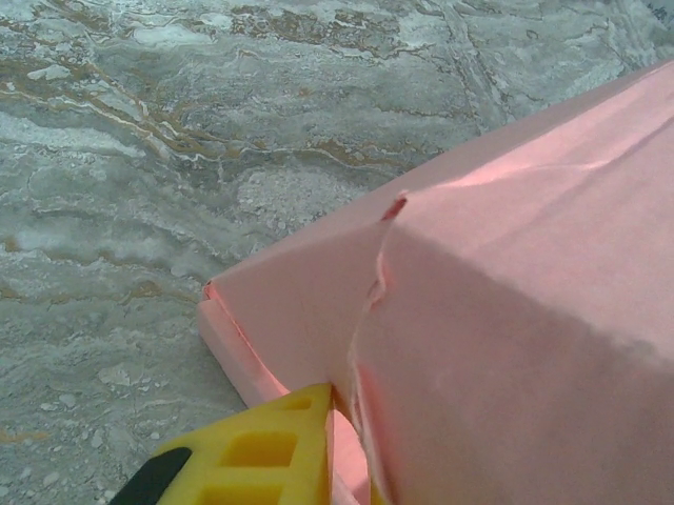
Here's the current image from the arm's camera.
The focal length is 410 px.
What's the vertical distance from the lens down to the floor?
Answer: around 17.4cm
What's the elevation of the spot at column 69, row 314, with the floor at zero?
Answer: around 0.0cm
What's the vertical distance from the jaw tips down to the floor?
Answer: around 8.1cm
